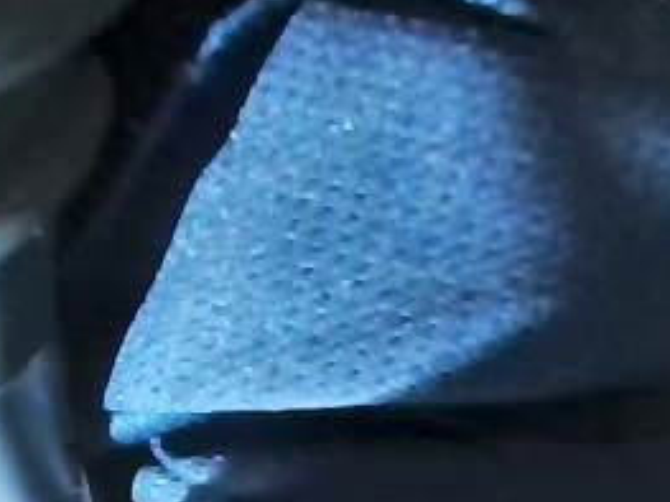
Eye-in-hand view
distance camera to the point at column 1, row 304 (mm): 75
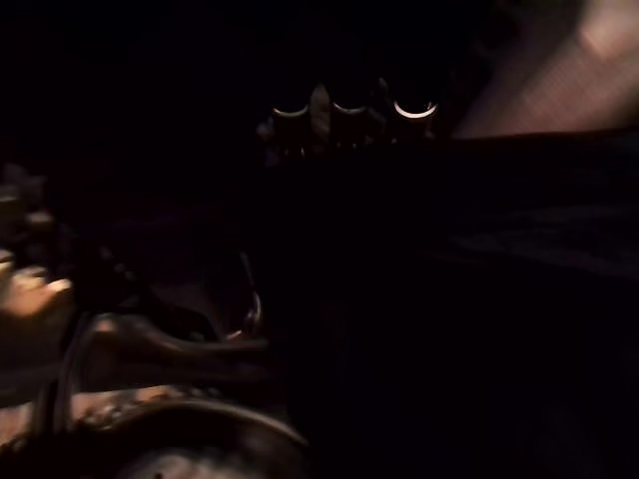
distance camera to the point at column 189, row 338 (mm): 66
